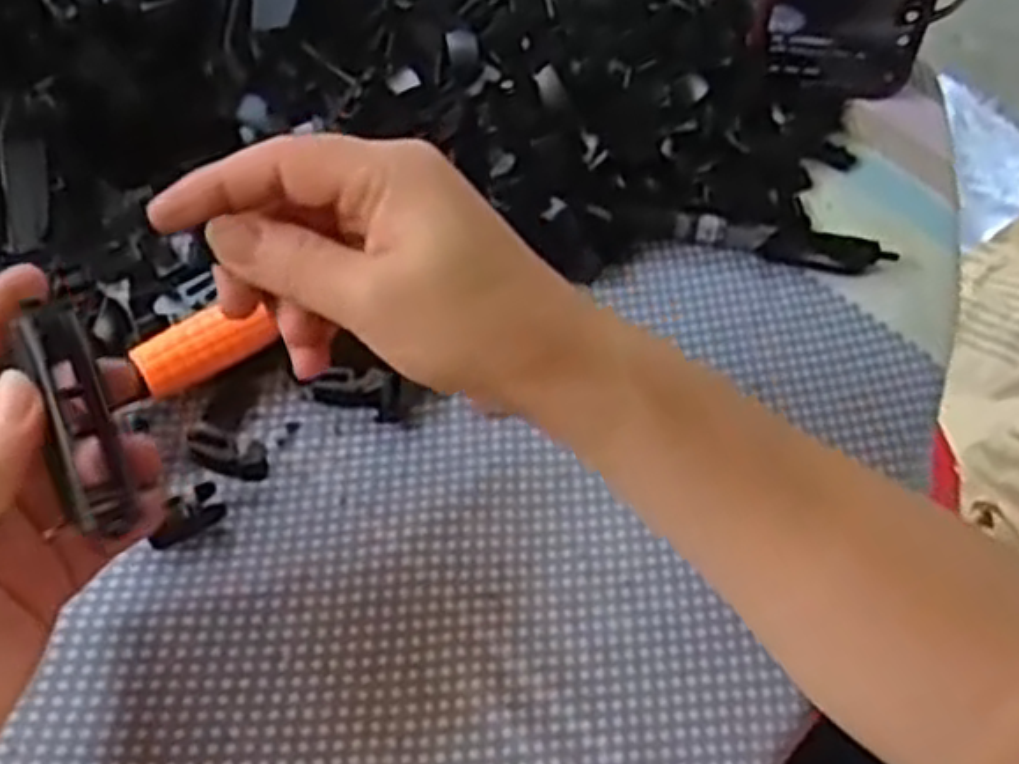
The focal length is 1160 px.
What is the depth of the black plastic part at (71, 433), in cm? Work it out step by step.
Endpoints: (38, 302), (113, 540)
True size ≈ 6.9 cm
Apparent size = sqrt((113 - 38)^2 + (540 - 302)^2) = 250 px
Distance = focal length * true size / apparent size = 1160 * 6.9 / 250 = 32.0 cm
